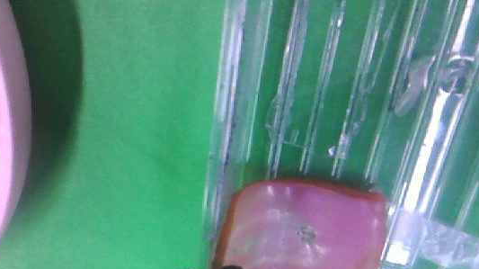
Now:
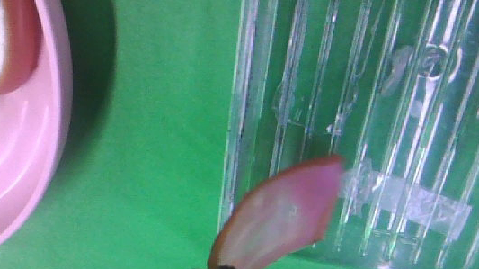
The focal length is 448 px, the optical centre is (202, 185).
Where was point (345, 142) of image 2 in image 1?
[350, 167]
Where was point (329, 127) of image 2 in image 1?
[332, 149]
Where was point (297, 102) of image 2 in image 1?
[294, 119]
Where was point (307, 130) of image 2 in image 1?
[306, 153]
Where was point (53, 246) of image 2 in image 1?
out of view
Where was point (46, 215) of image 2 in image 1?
[13, 255]
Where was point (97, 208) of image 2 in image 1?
[70, 246]
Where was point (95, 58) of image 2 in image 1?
[59, 78]
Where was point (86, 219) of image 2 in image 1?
[58, 258]
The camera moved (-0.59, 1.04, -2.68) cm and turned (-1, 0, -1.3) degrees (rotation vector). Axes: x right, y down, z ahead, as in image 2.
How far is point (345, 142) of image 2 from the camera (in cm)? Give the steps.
Match in image 1: (350, 167)
Lens distortion: small
Without the rotation = (350, 167) rotated by (1, 0, 1.3) degrees = (351, 163)
Parallax in y = 163 - 142 = 21 px
Pixels from centre = 163 - 185 = -22 px
Depth = (focal length * move down - pixels from centre * move ahead) / parallax = (448 * 1.04 - (-22) * (-2.68)) / 21 = (465.92 - 58.96) / 21 = 406.96 / 21 = 19.4 cm
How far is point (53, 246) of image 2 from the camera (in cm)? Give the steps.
Match in image 1: out of view, so can't triangulate
Depth ≈ 23.7 cm
